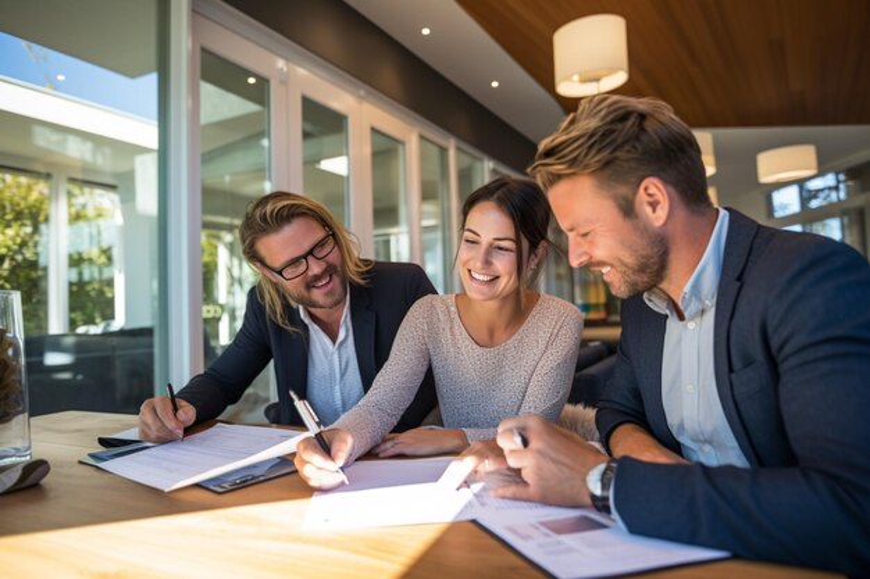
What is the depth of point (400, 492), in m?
0.921
